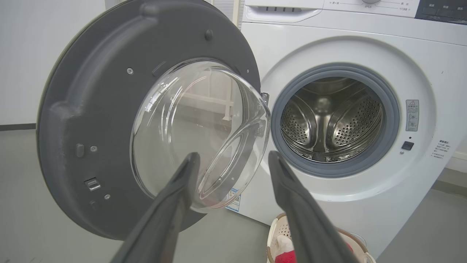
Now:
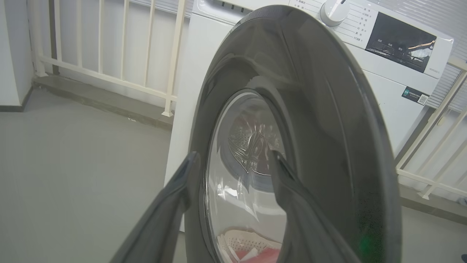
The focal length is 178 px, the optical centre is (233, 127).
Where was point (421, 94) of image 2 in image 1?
out of view
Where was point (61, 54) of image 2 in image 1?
hidden
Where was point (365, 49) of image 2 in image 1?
[415, 17]
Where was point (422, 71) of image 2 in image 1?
out of view
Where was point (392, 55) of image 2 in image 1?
[449, 17]
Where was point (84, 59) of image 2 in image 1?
hidden
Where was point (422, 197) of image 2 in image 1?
out of view
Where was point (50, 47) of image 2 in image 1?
hidden
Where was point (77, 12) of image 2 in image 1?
hidden
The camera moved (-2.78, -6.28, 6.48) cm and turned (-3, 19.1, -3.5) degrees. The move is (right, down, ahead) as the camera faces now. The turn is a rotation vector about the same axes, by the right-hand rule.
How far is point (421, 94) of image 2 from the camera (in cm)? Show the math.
Same point in image 1: out of view, so can't triangulate
Depth ≈ 40.6 cm
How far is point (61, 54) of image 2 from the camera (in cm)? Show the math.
Same point in image 1: hidden, so can't triangulate
Depth ≈ 116.3 cm
